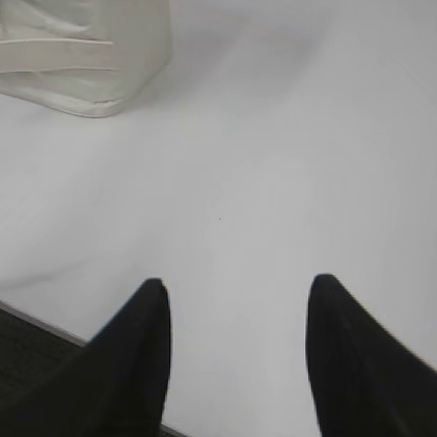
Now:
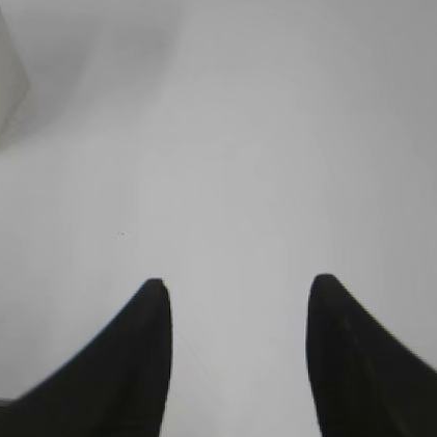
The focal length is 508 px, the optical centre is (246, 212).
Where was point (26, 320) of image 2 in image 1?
[112, 270]
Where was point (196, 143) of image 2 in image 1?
[310, 152]
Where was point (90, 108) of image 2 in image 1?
[220, 92]
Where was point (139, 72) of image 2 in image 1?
[274, 70]
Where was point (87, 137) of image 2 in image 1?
[210, 119]
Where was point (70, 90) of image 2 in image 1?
[206, 71]
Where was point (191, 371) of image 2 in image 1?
[247, 368]
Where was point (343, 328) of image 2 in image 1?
on the gripper
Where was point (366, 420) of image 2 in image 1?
on the gripper
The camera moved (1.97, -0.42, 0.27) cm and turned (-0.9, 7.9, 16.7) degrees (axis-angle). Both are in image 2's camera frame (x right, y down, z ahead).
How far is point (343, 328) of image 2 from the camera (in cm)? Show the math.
Same point in image 1: it moves with the camera, so can't triangulate
Estimated depth ≈ 9.2 cm
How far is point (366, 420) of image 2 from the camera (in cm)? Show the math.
Same point in image 1: it moves with the camera, so can't triangulate
Estimated depth ≈ 7.4 cm
